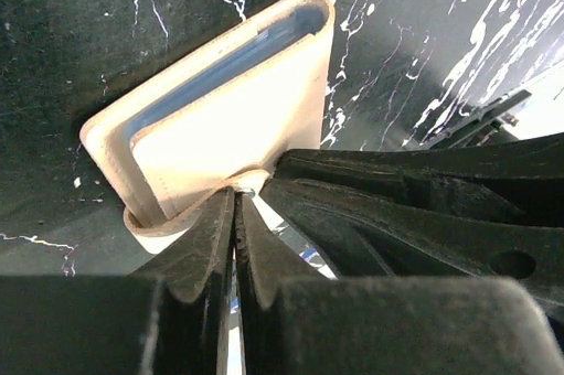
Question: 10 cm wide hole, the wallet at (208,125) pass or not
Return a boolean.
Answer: true

